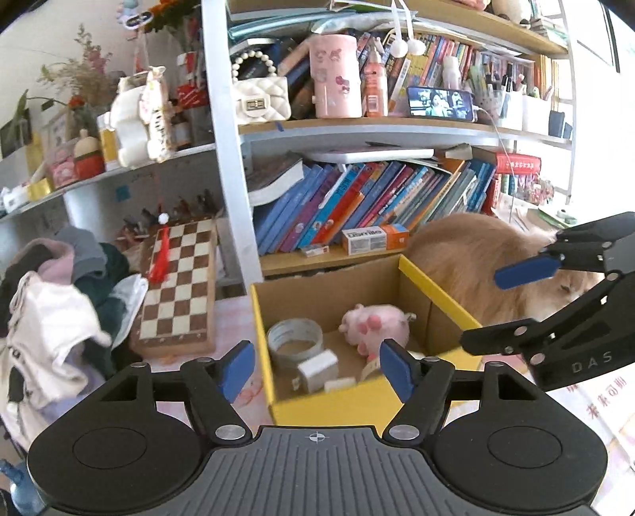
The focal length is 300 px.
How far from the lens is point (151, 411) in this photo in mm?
62

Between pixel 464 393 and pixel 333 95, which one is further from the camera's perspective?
pixel 333 95

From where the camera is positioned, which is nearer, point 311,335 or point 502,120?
point 311,335

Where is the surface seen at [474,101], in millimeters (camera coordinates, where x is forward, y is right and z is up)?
(543, 367, 406)

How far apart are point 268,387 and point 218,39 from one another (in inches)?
20.43

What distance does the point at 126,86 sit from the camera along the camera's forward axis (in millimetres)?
347

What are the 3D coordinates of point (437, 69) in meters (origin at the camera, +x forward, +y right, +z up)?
(0.510, 0.267, 0.459)

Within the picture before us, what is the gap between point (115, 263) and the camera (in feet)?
1.63

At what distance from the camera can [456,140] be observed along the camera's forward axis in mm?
712

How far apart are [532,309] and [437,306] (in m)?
0.18

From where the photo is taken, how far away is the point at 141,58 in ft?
1.52

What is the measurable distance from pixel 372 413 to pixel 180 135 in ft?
1.89

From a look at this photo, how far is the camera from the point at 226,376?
0.10 metres

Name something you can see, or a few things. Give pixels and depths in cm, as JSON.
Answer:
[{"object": "white charger block", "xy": [318, 369], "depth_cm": 35.8}, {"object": "chessboard", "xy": [179, 290], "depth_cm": 46.8}, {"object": "pink plush pig", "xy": [375, 328], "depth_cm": 37.6}, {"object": "furry tan animal", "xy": [488, 258], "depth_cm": 41.8}]

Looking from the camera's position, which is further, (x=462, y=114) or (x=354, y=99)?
(x=462, y=114)

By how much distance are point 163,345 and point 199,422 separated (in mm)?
413

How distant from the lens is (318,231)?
0.65m

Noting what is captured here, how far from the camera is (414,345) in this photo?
424mm
